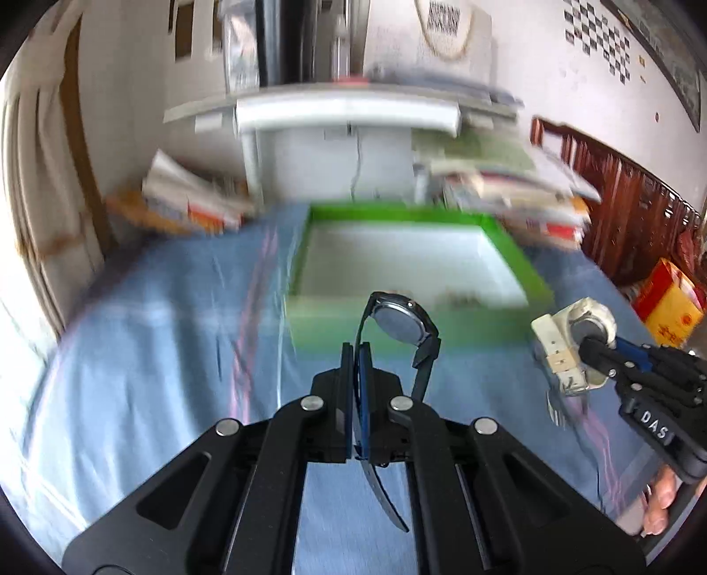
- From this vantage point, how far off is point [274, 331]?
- 29.1 cm
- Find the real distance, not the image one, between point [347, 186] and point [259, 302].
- 37.1 cm
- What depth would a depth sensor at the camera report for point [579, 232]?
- 40.0 cm
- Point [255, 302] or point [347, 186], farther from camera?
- point [347, 186]
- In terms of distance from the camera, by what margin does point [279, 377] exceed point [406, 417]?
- 17.7 cm
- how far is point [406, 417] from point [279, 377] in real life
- 20.5 cm
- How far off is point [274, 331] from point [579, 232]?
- 57.7 cm
